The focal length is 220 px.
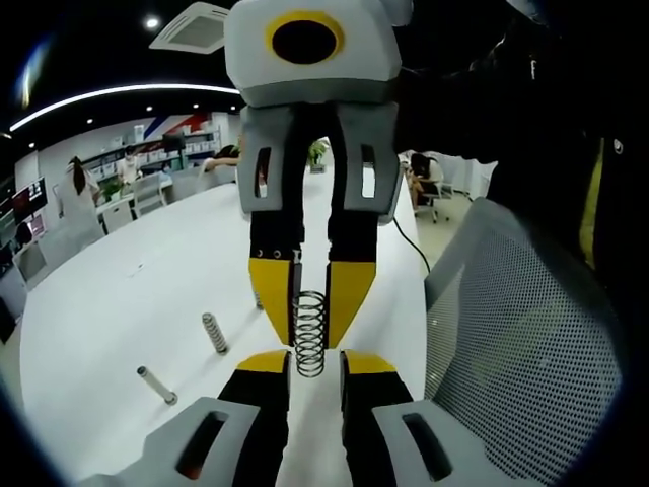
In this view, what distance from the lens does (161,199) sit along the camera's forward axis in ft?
7.594

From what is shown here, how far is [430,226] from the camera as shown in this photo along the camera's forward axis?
2854mm

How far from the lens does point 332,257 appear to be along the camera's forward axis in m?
0.095

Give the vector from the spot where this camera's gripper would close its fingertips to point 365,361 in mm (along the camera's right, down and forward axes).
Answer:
(18, -7, -25)

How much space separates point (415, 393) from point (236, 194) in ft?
3.528

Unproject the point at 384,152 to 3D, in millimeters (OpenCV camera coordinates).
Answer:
(31, -48, 93)

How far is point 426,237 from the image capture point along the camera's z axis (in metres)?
2.503

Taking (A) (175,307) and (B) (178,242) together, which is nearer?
(A) (175,307)

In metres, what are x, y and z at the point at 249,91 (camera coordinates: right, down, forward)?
(-0.034, -0.076, 0.077)

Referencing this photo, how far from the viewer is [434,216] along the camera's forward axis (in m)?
3.034

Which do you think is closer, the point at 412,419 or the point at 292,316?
the point at 412,419

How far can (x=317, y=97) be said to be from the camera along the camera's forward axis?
87 mm

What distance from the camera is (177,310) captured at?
0.269 meters

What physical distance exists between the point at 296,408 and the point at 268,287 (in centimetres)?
14.1

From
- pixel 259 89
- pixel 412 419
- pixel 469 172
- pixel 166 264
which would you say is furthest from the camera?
pixel 469 172

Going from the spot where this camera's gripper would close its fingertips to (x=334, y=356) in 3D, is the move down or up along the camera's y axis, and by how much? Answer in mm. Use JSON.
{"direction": "down", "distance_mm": 56}

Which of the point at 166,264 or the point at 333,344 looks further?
the point at 166,264

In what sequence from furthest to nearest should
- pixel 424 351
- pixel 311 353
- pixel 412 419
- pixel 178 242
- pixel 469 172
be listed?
pixel 469 172 > pixel 178 242 > pixel 424 351 > pixel 311 353 > pixel 412 419

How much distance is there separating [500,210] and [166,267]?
0.603m

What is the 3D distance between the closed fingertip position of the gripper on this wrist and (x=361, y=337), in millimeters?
137

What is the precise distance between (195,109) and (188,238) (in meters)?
6.219

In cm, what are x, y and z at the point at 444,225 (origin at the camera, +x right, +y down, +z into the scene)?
(190.0, -40.0, 289.6)

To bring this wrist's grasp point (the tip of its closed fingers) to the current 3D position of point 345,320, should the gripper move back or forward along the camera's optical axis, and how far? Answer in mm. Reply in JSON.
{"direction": "back", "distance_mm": 18}

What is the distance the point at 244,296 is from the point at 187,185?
248.6 cm

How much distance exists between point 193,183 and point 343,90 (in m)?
2.643

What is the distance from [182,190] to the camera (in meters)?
2.124

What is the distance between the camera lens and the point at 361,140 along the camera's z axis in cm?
9.3
